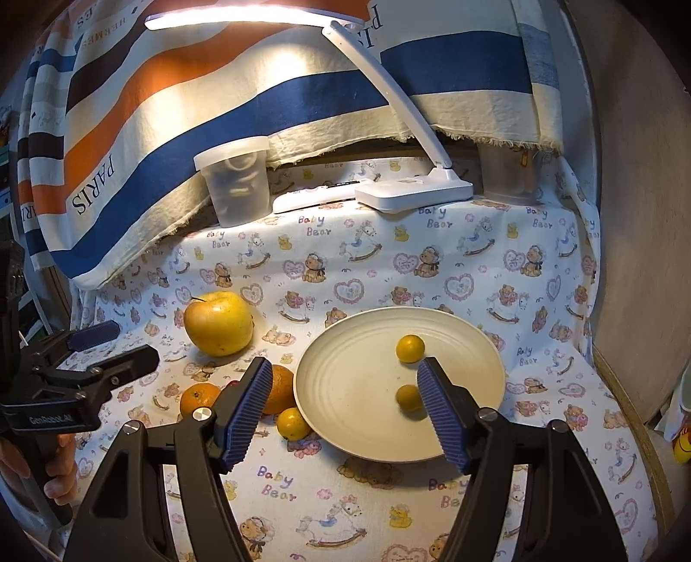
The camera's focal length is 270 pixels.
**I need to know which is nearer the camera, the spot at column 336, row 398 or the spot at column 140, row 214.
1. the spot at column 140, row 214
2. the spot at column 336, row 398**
2

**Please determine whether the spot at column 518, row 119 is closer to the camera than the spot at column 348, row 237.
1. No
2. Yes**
2

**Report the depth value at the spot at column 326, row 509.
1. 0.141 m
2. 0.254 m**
1

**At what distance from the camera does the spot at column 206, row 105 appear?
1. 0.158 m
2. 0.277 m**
2

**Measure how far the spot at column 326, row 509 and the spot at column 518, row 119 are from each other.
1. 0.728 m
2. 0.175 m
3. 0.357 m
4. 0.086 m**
3

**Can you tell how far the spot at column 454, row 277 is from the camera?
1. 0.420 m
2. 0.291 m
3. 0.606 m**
2

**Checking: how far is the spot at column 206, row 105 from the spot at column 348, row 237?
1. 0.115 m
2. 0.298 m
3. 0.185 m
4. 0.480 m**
2

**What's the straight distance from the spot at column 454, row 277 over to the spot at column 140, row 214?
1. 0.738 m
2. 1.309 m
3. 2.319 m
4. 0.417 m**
4

